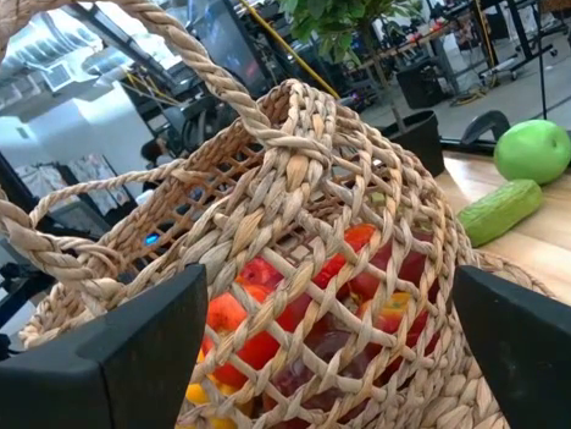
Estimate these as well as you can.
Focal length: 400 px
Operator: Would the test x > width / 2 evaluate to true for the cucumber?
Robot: yes
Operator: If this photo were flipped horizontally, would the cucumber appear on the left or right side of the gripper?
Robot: left
